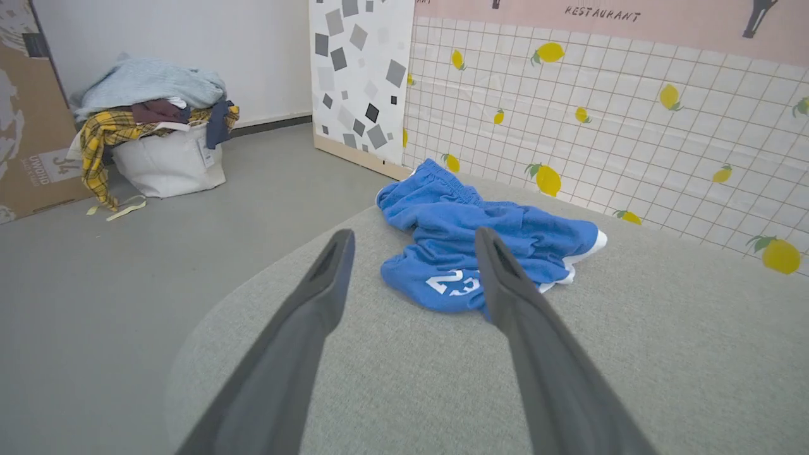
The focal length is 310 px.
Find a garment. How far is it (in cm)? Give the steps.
Location: (144, 79)
Opposite edges: (77, 91), (219, 78)
Apparent span = √((219 - 77)² + (91 - 78)²) = 143 px
Physical span ≈ 46.3 cm
Depth = focal length · physical span / apparent span = 310 · 46.3 / 143 = 100.4 cm
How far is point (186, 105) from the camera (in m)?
1.011
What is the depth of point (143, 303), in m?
0.741
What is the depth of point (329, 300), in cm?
8.3
